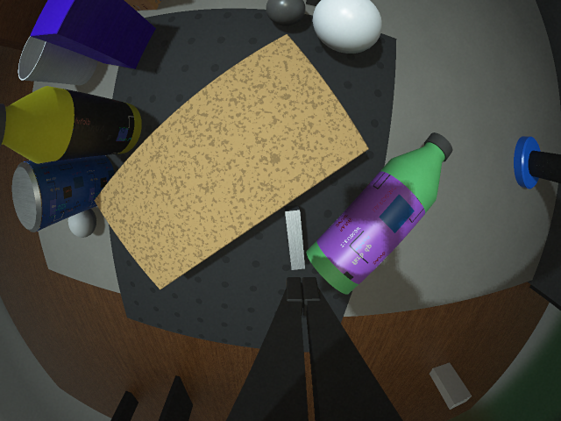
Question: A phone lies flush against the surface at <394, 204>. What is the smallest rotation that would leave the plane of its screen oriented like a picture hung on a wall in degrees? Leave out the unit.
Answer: 63

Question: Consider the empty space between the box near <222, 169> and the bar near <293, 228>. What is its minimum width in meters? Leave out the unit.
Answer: 0.011

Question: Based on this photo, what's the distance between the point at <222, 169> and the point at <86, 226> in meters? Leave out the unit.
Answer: 0.205

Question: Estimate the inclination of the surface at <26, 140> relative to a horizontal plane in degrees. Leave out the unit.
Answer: 63

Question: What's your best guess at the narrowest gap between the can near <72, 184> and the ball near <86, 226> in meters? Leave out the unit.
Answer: 0.005

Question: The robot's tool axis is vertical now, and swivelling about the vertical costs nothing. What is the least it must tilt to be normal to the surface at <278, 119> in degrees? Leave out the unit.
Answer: 0

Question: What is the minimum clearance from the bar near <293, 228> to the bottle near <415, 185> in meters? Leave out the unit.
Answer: 0.003

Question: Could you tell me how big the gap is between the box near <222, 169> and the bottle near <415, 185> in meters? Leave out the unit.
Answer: 0.030

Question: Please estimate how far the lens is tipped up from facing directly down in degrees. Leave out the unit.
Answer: 15

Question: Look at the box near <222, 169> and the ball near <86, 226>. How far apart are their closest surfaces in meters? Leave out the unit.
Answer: 0.050

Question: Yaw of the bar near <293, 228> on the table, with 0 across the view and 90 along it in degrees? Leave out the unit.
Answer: 83

